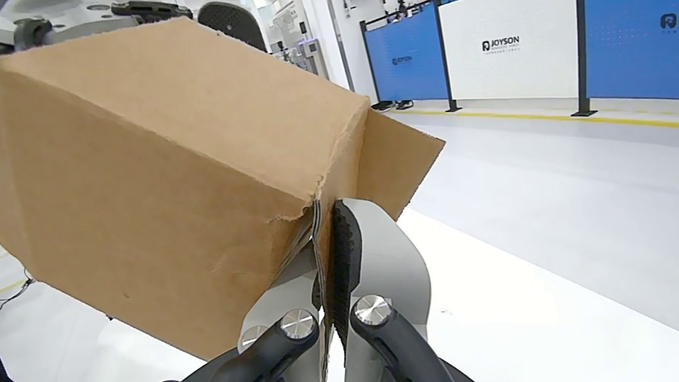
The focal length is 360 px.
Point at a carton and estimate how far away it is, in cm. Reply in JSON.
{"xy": [151, 159], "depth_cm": 8.6}
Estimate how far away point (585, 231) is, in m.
1.585
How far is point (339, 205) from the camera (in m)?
0.113
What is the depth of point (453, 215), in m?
2.058
